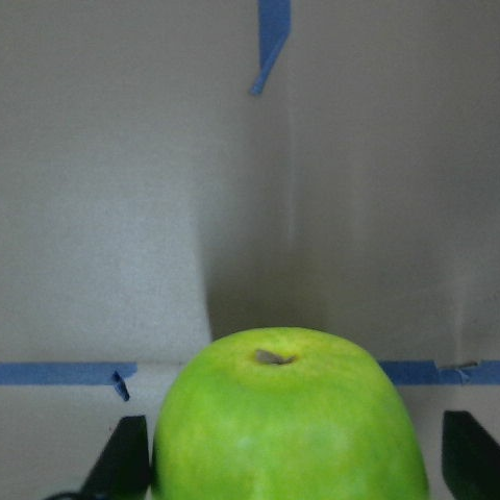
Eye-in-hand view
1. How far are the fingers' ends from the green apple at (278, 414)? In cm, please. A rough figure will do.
I estimate 4 cm.
